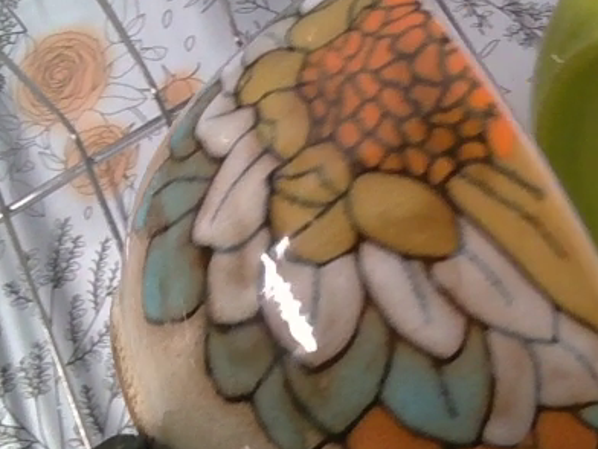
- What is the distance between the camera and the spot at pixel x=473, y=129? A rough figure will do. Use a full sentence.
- From where the picture was taken, the spot at pixel x=473, y=129 is about 7 centimetres away.
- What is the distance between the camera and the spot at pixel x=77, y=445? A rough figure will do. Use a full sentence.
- From where the picture was taken, the spot at pixel x=77, y=445 is about 23 centimetres away.
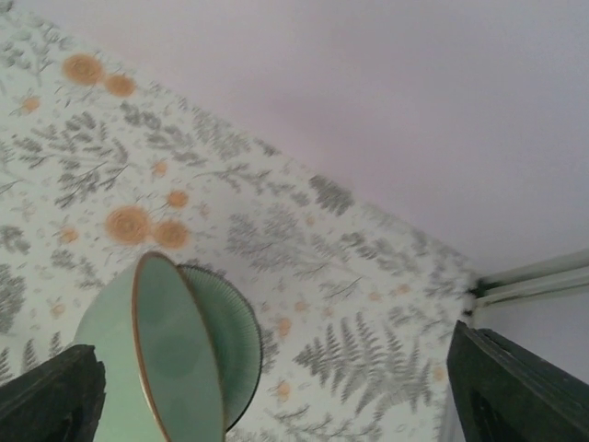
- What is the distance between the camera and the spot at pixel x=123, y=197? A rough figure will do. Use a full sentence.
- From where the picture was taken, the spot at pixel x=123, y=197 is about 37 centimetres away.
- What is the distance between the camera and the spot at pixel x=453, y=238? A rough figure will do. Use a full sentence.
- From where the picture was taken, the spot at pixel x=453, y=238 is about 49 centimetres away.
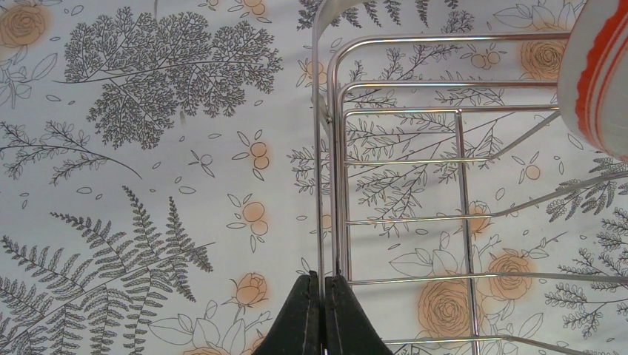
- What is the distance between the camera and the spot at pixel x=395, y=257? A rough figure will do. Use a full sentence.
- From where the picture was taken, the spot at pixel x=395, y=257 is about 19 centimetres away.
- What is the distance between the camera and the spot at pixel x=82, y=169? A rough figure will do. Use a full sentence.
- From where the picture was taken, the spot at pixel x=82, y=169 is about 19 centimetres away.
